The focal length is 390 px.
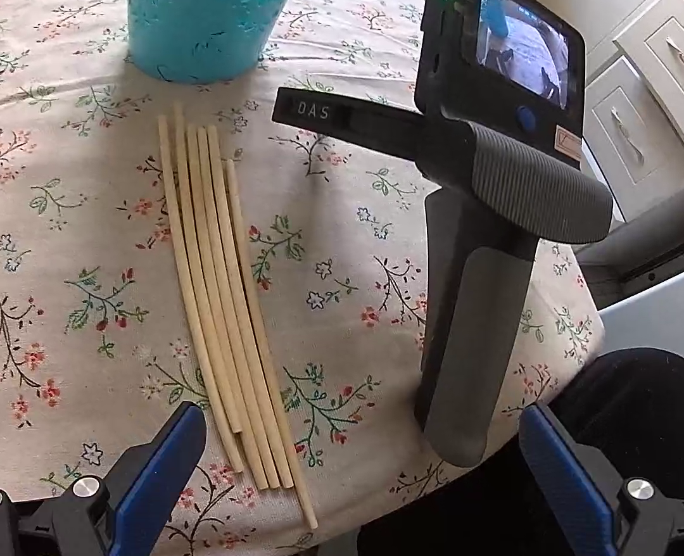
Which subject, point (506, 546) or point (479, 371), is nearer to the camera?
point (479, 371)

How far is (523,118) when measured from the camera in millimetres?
141

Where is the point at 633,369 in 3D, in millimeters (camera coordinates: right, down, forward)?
(185, 57, 193)

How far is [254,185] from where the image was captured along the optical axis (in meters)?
0.212

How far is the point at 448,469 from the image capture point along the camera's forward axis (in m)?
0.196

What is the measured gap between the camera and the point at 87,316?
14.7cm

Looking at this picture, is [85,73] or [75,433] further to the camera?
[85,73]

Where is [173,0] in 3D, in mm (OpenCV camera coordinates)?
(-95, -155, 161)

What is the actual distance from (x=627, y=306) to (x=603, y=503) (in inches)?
26.91

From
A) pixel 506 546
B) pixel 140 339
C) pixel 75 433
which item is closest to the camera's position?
pixel 75 433

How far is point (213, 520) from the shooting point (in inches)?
5.26

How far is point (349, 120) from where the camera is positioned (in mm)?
161

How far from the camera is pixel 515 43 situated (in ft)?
0.446

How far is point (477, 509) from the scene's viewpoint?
0.232 metres

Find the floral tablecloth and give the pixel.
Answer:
(15, 239)

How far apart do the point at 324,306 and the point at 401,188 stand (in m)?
0.105

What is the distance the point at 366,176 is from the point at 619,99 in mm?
789

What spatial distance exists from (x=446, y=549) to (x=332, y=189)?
292 millimetres
